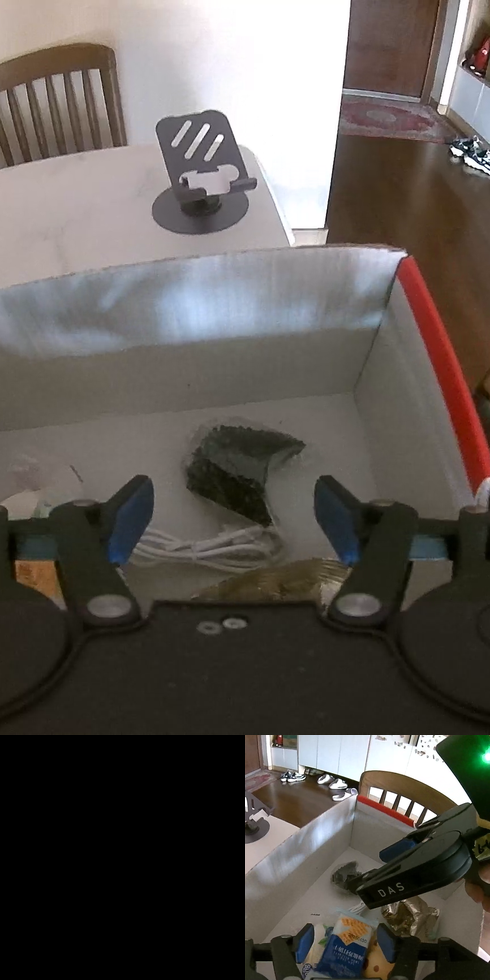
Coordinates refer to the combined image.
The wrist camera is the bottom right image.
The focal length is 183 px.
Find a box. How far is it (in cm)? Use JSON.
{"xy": [303, 858], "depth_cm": 21.5}
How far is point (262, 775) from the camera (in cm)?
210.5
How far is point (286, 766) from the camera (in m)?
2.098
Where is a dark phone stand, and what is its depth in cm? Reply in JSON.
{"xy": [250, 823], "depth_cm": 28.1}
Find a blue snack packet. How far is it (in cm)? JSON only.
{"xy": [345, 952], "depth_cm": 16.5}
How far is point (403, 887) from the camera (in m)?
0.103
